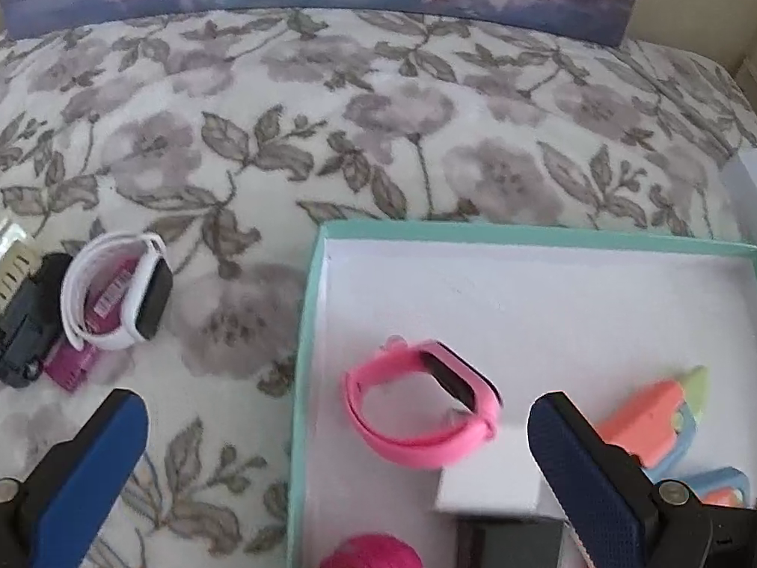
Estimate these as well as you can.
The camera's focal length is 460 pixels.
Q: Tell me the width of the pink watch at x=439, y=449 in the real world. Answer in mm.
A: 49 millimetres or so.
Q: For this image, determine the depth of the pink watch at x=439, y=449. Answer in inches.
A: That's 5.8 inches.
